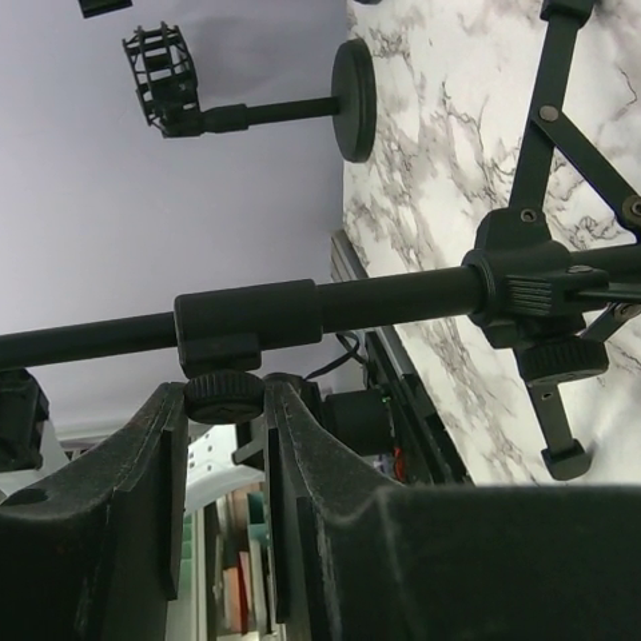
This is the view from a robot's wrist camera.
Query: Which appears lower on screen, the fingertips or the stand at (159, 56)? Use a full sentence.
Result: In the frame, the fingertips appear lower than the stand at (159, 56).
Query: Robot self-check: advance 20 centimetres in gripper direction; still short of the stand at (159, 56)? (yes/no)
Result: yes
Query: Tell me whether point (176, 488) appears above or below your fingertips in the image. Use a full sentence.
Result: In the image, point (176, 488) is below the fingertips.
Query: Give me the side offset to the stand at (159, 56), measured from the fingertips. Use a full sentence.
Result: Seen from the wrist camera, the stand at (159, 56) is offset from the fingertips by 7.4 centimetres to the left.
